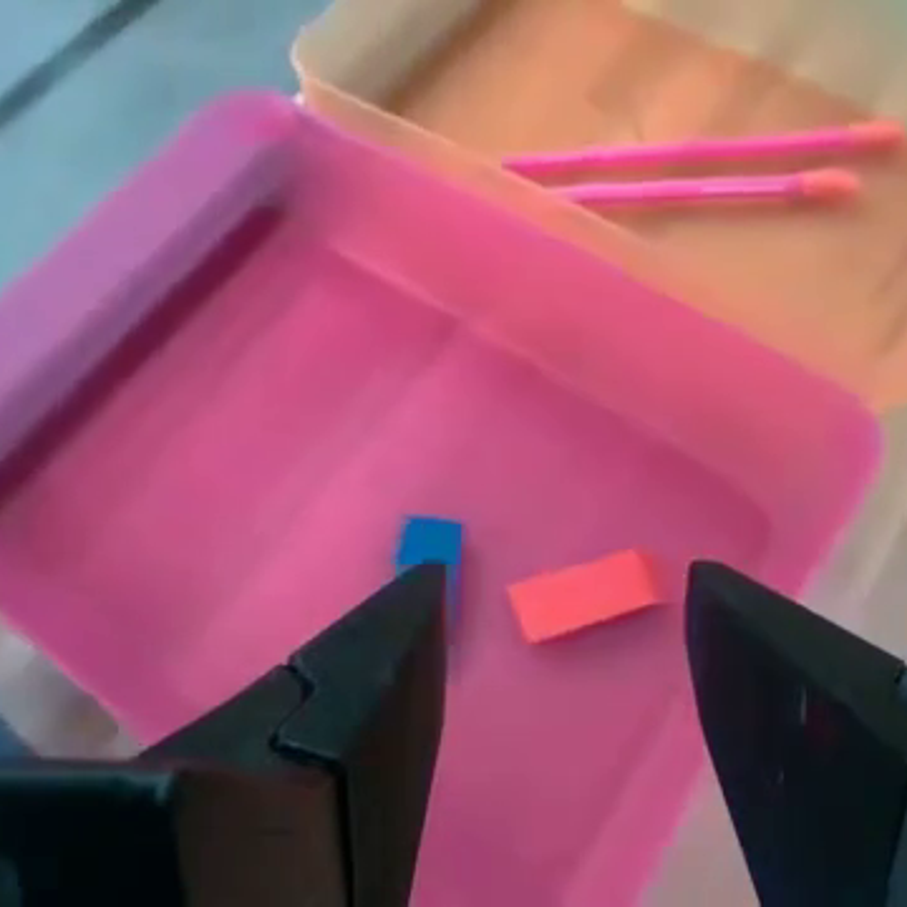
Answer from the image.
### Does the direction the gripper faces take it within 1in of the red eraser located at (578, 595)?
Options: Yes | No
No

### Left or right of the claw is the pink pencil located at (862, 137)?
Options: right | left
right

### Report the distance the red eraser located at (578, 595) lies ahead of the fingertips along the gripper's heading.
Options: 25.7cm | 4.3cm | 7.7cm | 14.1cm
14.1cm

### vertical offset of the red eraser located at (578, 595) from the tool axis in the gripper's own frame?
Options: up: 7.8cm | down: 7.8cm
down: 7.8cm

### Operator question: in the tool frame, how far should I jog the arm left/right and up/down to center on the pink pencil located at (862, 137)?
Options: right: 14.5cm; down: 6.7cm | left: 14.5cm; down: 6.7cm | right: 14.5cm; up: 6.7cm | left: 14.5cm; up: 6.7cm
right: 14.5cm; up: 6.7cm

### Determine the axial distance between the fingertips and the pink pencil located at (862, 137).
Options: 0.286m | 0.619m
0.286m

